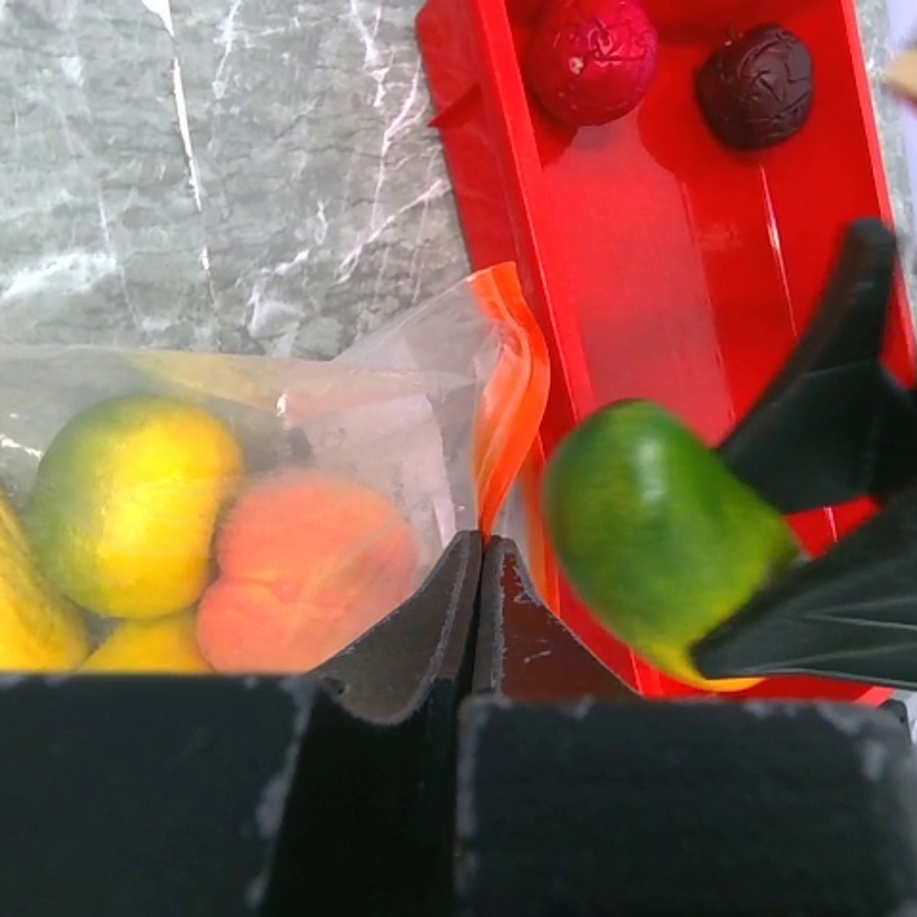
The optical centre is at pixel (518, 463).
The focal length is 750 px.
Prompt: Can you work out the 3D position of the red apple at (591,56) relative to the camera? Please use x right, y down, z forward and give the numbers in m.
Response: [0.035, -0.197, 0.359]

